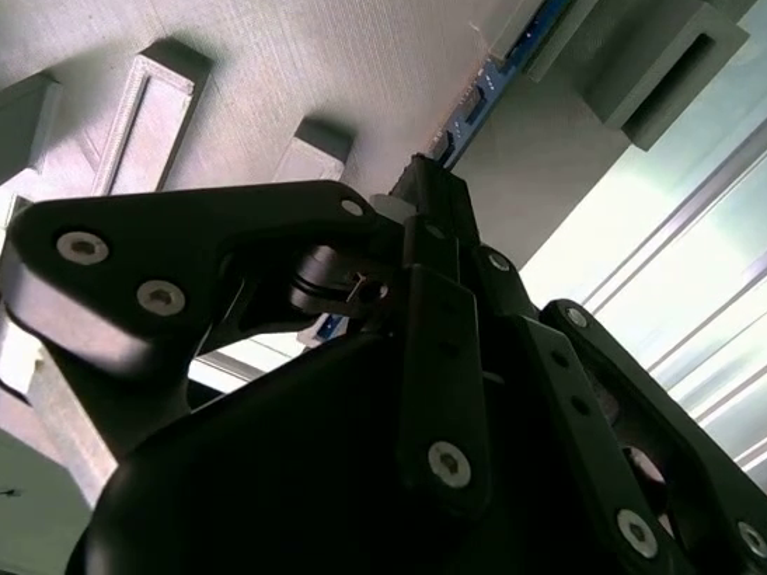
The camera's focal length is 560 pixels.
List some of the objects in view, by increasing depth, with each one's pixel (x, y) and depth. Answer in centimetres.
gray plastic slot holder: [166, 82], 15.3 cm
gray plastic slot holder: [317, 149], 16.2 cm

